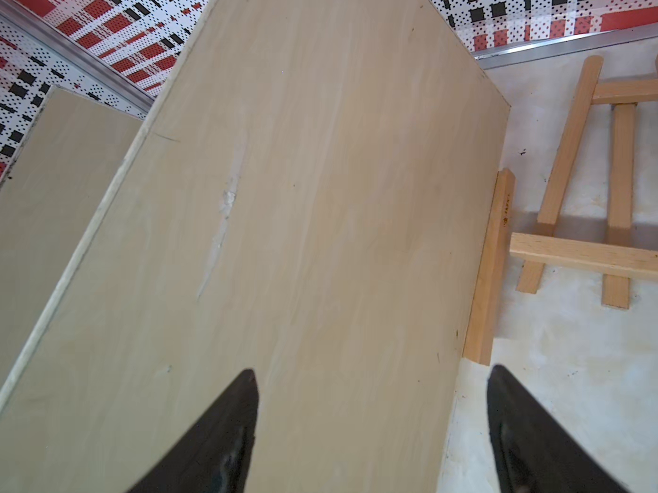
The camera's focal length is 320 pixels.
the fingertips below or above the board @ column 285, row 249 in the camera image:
below
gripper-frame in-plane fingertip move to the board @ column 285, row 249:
0.051 m left; 0.020 m down
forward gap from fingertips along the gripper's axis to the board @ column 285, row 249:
0.103 m
